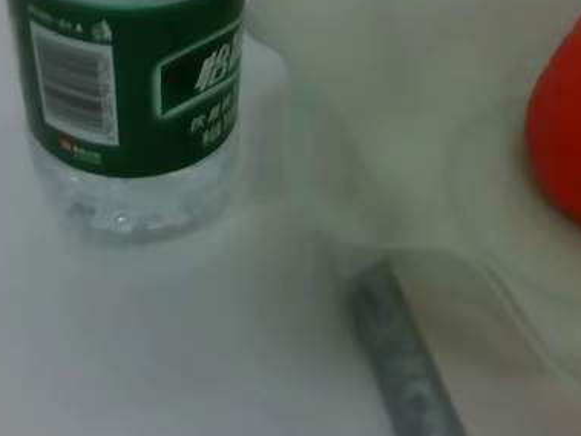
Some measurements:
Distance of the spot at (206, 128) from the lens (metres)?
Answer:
0.239 m
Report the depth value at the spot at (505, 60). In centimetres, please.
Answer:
32.0 cm
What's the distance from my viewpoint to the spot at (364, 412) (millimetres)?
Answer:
233 mm
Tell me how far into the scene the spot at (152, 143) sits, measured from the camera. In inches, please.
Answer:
9.1 in
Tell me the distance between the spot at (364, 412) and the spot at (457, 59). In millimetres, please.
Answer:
137 mm
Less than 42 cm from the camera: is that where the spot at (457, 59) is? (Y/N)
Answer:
Y
